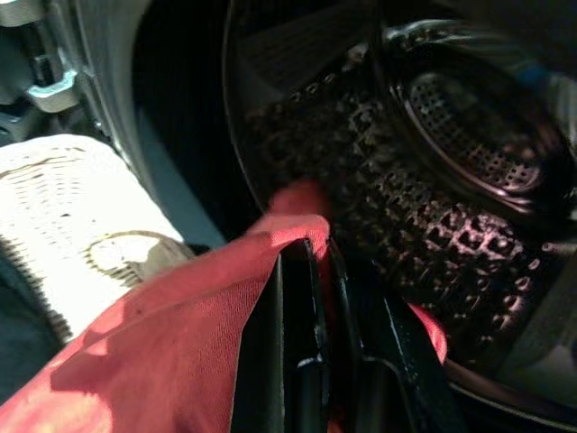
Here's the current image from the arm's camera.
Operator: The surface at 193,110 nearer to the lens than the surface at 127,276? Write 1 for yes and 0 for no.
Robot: 1
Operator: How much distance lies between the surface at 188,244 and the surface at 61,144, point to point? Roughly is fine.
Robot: 11 centimetres
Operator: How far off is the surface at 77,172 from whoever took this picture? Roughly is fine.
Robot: 26 centimetres
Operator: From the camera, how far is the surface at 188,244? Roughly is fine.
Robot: 28 centimetres
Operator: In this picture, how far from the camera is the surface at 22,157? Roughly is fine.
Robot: 24 centimetres
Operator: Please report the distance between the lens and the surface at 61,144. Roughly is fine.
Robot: 25 centimetres
